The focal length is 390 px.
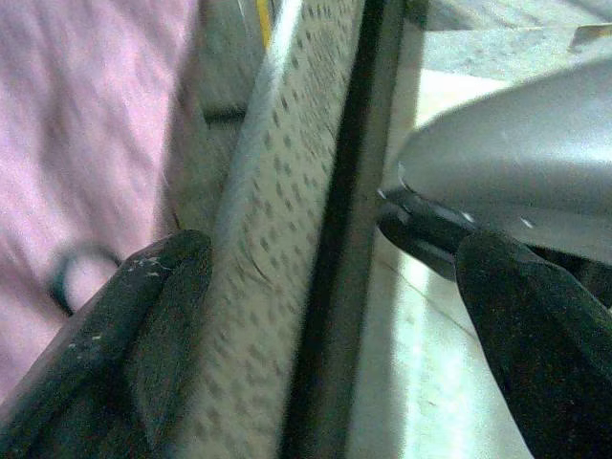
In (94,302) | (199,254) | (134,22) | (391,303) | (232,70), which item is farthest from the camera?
(391,303)

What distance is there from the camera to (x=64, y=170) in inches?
4.91

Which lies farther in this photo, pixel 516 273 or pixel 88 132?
pixel 88 132

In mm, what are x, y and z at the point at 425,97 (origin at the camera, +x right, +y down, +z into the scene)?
(194, -217, 643)

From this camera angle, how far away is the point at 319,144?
0.295 metres

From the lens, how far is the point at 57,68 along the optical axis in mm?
138

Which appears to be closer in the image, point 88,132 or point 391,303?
point 88,132

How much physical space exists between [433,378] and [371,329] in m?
0.097

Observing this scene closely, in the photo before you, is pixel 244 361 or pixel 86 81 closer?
pixel 86 81

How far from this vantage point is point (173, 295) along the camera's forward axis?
0.074 metres

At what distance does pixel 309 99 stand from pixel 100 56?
0.144m

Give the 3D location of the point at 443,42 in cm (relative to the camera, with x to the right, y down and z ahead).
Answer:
(23.6, -32.4, 67.7)

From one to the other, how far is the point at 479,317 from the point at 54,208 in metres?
0.125

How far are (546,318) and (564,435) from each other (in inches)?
0.70

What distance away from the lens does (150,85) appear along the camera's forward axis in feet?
0.470

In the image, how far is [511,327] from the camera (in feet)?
0.245

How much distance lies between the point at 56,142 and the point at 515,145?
0.514 ft

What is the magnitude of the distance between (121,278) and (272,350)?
0.606 feet

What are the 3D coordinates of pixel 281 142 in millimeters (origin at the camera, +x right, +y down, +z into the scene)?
(-15, -49, 225)

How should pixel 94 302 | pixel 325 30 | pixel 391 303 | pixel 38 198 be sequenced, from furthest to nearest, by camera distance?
1. pixel 391 303
2. pixel 325 30
3. pixel 38 198
4. pixel 94 302

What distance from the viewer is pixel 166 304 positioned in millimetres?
71

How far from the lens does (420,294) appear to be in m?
0.531

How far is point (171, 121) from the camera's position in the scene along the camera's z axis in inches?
5.75
